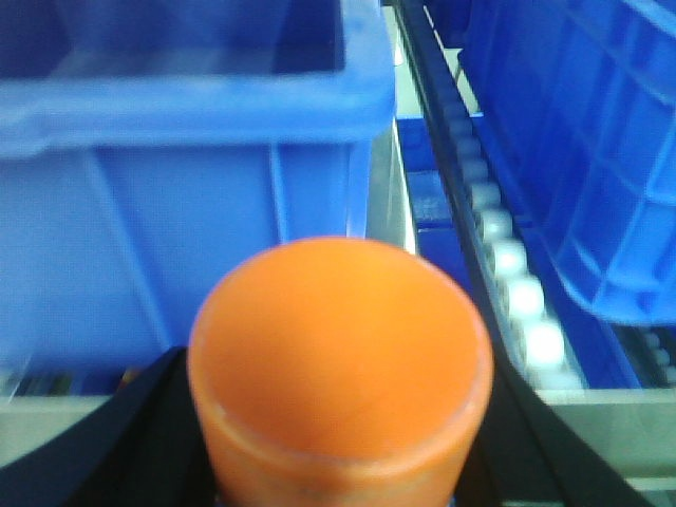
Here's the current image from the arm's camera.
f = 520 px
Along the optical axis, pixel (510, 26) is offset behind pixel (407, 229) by 0.061 meters.
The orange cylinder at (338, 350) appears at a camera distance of 0.077 meters.
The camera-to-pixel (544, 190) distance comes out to 0.349 meters.
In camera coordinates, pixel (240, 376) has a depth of 0.074 meters.
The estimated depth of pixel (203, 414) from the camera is 0.072 meters.
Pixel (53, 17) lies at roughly 0.559 meters from the camera.
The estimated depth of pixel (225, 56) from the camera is 0.583 meters.
